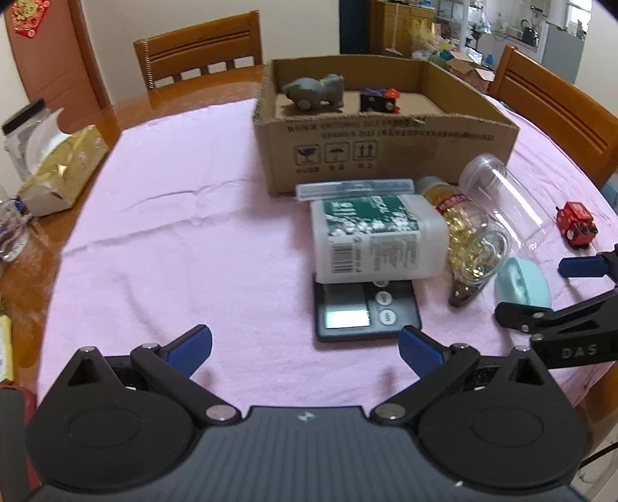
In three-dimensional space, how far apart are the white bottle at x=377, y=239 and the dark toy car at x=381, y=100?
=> approximately 24.0 cm
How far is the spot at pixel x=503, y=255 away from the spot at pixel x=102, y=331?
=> approximately 30.2 cm
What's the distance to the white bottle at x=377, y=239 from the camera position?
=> approximately 16.0 cm
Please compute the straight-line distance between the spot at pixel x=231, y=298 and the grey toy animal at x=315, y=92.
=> approximately 26.0 cm
